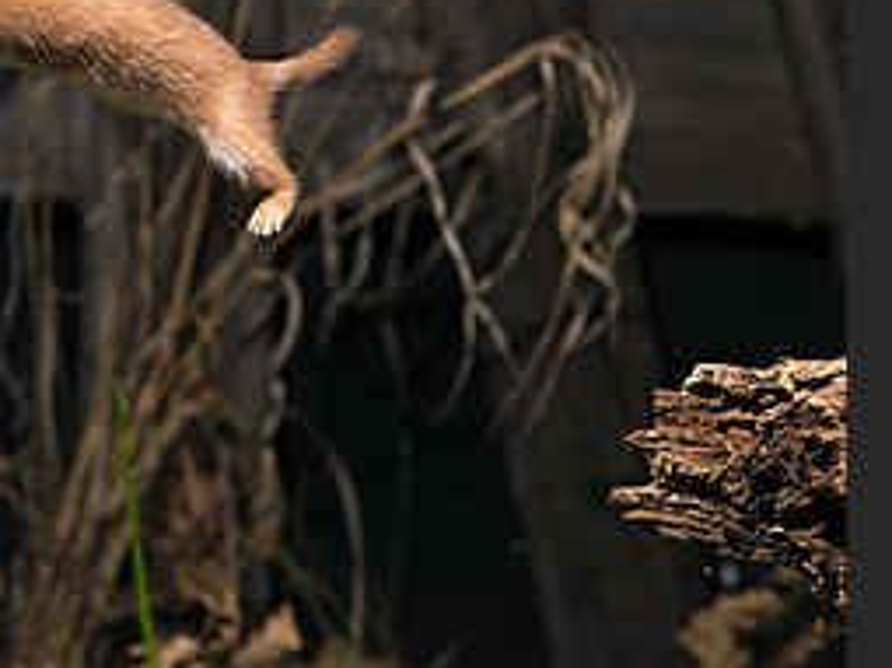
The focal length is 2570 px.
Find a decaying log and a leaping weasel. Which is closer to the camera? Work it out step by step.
Decaying log: pixel (753, 466), depth ≈ 84.9 cm
Leaping weasel: pixel (1, 29), depth ≈ 75.0 cm
Comparison: 75.0 < 84.9
Closer: leaping weasel
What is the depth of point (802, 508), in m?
0.850
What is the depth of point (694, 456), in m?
0.851
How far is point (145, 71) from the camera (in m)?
0.741
